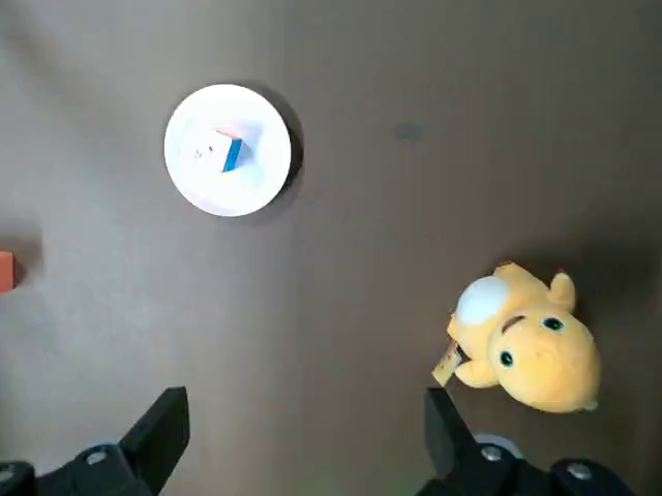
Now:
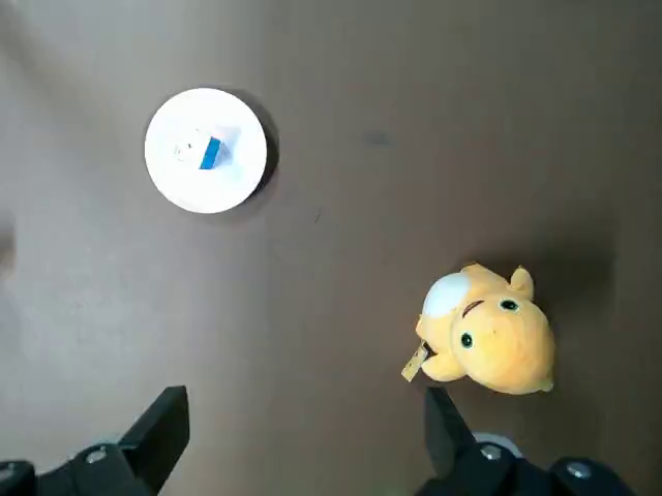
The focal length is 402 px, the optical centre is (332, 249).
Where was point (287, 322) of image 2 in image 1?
[315, 323]
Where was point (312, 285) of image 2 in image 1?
[341, 286]
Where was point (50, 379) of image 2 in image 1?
[85, 377]
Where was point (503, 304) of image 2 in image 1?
[546, 322]
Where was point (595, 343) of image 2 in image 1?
[635, 344]
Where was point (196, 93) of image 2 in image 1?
[215, 89]
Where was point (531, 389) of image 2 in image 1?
[573, 408]
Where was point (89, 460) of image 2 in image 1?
on the gripper
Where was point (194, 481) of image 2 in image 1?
[228, 471]
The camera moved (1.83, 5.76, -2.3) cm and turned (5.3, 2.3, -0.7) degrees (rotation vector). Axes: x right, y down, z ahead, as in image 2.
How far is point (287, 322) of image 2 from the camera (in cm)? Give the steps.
Match in image 1: (315, 323)
Lens distortion: small
With the camera's turn undone = (315, 323) rotated by (-5.3, -2.3, 0.7) degrees = (297, 362)
Parallax in y = 362 - 322 = 40 px
Pixels from centre = 362 - 249 = 113 px
Depth = (focal length · move down - pixels from centre · move ahead) / parallax = (402 · 5.76 - 113 · (-2.3)) / 40 = (2315.52 - (-259.9)) / 40 = 2575.42 / 40 = 64.4 cm
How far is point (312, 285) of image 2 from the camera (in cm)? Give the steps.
Match in image 1: (341, 286)
Lens distortion: small
With the camera's turn undone = (341, 286) rotated by (-5.3, -2.3, 0.7) degrees = (324, 324)
Parallax in y = 324 - 285 = 39 px
Pixels from centre = 324 - 249 = 75 px
Depth = (focal length · move down - pixels from centre · move ahead) / parallax = (402 · 5.76 - 75 · (-2.3)) / 39 = (2315.52 - (-172.5)) / 39 = 2488.02 / 39 = 63.8 cm
